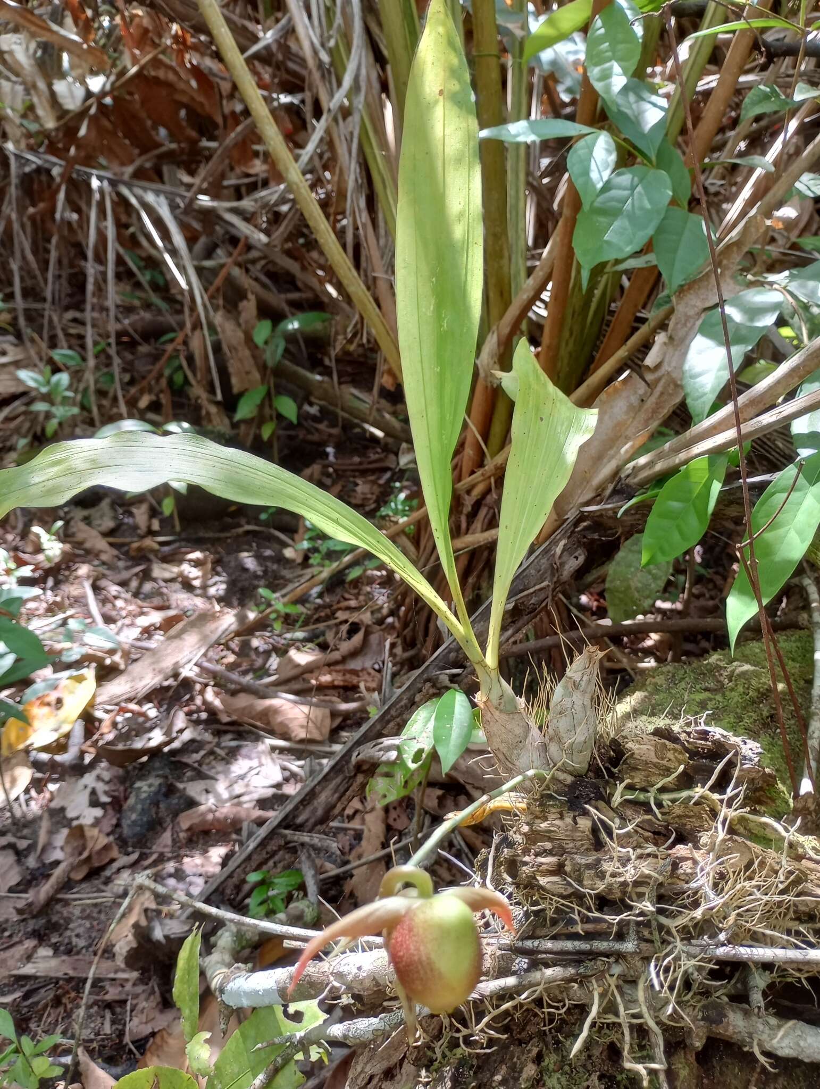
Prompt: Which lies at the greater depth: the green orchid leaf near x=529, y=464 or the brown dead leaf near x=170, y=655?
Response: The brown dead leaf.

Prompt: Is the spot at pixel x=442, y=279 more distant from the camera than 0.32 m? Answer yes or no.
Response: Yes.

